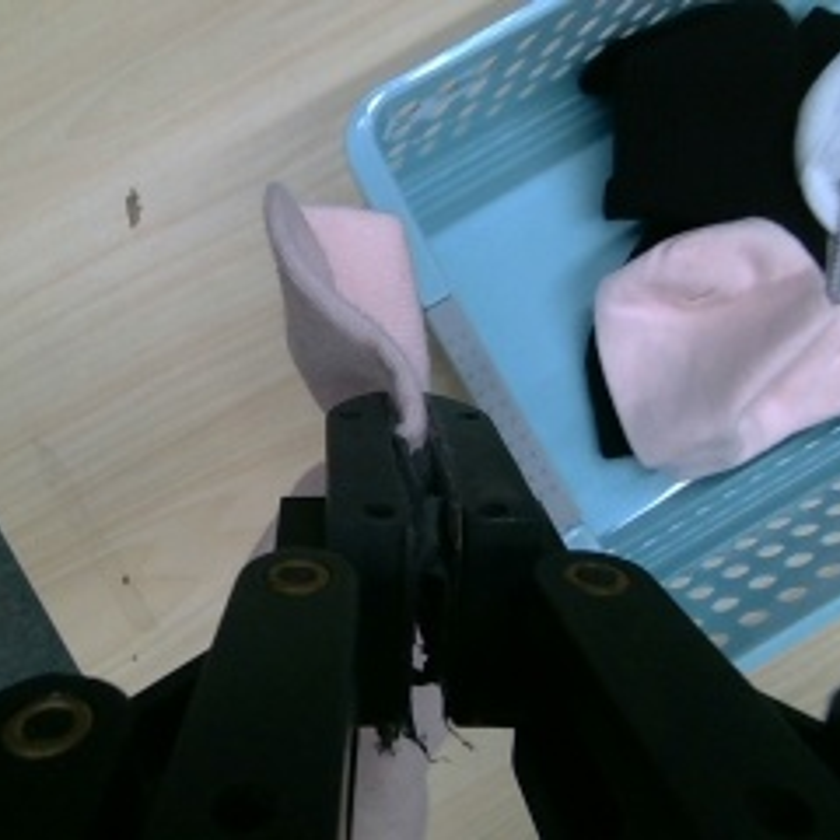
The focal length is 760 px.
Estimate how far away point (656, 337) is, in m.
0.29
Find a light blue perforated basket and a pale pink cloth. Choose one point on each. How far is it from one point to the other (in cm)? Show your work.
Light blue perforated basket: at (775, 540), depth ≈ 28.1 cm
Pale pink cloth: at (740, 358), depth ≈ 27.3 cm
Offset in the image plane ≈ 6.9 cm
Depth offset = 28.1 − 27.3 = 0.8 cm
Straight-line distance = √(offset in the image plane² + depth offset²) = √(6.9² + 0.8²) = 6.9 cm
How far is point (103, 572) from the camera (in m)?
0.31
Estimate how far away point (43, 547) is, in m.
0.31
